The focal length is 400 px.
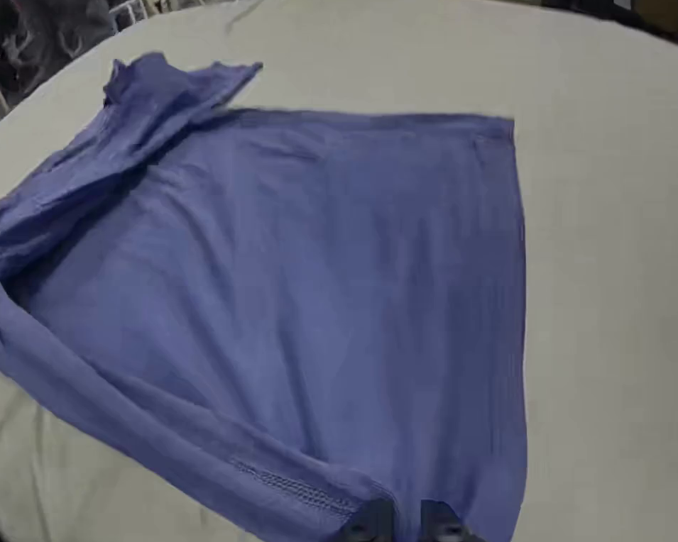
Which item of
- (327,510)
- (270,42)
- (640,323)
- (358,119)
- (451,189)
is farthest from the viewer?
(270,42)

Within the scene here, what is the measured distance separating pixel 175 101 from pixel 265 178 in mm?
190

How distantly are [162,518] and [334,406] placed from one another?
0.11 meters

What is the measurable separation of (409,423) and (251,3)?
41.97 inches

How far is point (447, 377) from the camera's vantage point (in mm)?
197

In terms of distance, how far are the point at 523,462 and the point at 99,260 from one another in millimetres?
328

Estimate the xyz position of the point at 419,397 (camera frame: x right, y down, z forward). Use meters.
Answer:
(0.039, 0.063, 0.192)

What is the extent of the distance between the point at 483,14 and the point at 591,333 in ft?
2.37

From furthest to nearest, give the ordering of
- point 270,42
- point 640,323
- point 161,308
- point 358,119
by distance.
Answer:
point 270,42 > point 358,119 > point 161,308 > point 640,323

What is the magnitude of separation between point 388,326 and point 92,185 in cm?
30.9

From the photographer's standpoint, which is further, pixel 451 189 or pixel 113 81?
pixel 113 81

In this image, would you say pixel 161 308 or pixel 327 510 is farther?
pixel 161 308

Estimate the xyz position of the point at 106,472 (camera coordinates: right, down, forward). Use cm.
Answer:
(-13.7, 10.5, 18.7)

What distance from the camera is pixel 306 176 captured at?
0.32 metres

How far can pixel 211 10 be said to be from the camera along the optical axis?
2.936ft

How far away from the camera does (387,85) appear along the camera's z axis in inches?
16.79

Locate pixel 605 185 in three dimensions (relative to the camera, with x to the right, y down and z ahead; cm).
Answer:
(22.0, -8.1, 28.6)

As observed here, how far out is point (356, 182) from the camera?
1.012 feet

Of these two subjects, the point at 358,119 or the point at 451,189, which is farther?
the point at 358,119

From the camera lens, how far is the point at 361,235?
0.888 feet

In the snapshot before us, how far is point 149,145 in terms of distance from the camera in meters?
0.38

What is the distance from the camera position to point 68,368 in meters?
0.23

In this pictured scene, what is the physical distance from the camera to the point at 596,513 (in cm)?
13.8
